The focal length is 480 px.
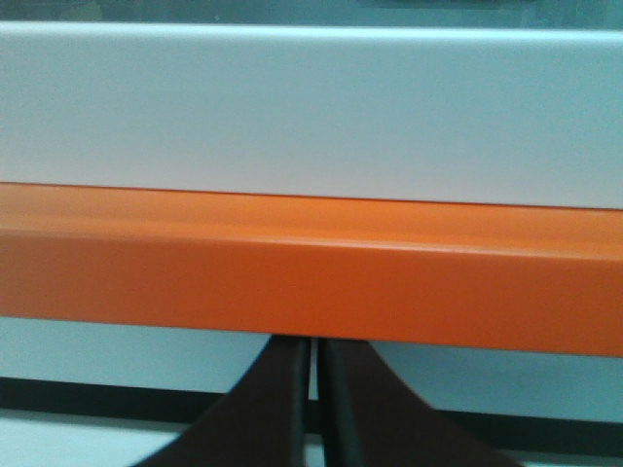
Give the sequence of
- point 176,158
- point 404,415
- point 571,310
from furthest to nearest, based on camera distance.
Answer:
point 176,158 → point 571,310 → point 404,415

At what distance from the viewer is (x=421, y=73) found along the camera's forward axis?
9.6 centimetres

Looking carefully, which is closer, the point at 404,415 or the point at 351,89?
the point at 404,415

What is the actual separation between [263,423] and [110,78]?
7.9 centimetres

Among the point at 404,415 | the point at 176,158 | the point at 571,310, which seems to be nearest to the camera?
the point at 404,415

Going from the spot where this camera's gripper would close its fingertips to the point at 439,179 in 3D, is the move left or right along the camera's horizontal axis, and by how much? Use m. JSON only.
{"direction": "right", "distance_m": 0.028}

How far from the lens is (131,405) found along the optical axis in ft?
0.564

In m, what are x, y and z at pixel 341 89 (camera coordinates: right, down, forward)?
(0.006, -0.026, 0.099)

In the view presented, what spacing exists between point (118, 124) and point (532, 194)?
94 millimetres

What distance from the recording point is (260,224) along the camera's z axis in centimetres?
10.1

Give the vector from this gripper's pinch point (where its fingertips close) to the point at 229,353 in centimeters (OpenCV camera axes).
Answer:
(-2.7, 1.5, 3.9)

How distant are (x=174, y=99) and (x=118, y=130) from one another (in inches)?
0.68

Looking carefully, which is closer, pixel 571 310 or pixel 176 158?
pixel 571 310

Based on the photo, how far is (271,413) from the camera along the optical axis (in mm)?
71

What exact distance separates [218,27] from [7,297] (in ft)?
0.236

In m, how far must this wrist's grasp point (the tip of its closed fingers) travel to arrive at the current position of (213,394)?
0.069

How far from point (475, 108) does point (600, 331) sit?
0.049 metres

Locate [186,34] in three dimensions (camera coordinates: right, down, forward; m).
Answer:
(-0.025, -0.037, 0.097)

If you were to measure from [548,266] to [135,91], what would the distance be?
3.59 inches

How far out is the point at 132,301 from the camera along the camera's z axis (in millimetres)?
100

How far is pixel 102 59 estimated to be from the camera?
0.336 feet

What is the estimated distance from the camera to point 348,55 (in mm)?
96

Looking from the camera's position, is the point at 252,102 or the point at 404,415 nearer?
the point at 404,415

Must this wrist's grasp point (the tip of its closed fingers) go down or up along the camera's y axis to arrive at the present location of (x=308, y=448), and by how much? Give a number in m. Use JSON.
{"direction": "down", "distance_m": 0.036}

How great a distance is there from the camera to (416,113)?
0.101m

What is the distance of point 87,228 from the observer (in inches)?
4.04

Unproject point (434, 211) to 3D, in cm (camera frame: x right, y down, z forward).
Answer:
(2.7, -0.1, 10.5)
